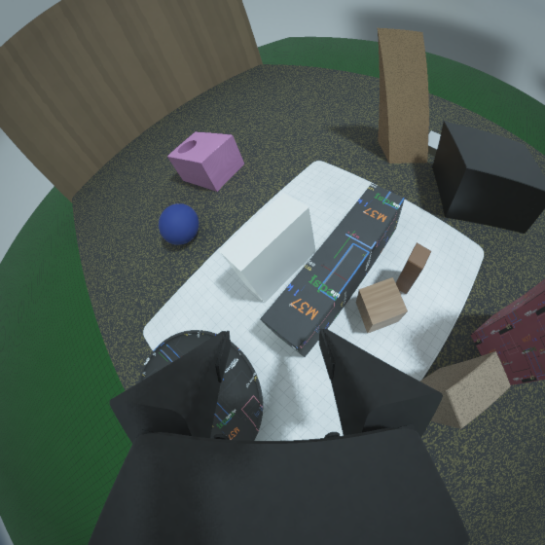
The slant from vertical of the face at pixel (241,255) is 90 degrees.
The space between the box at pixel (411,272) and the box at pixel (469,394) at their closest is 8 centimetres.
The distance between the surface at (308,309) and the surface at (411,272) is 10 centimetres.
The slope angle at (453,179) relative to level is 90 degrees.
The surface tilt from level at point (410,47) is 72 degrees.
